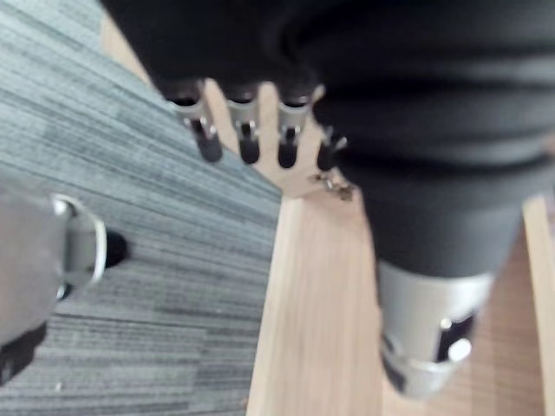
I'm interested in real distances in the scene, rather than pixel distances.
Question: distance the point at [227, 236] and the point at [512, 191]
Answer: 51.5 cm

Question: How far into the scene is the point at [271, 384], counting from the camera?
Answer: 47.8 cm

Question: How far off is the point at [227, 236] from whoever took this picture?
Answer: 53.3 cm

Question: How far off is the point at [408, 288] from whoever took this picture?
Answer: 5.9 cm

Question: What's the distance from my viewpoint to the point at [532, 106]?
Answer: 4.0 cm

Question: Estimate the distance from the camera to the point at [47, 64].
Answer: 39.1 cm

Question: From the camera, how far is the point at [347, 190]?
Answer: 51.3 cm

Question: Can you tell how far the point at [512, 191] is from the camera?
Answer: 4.4 cm

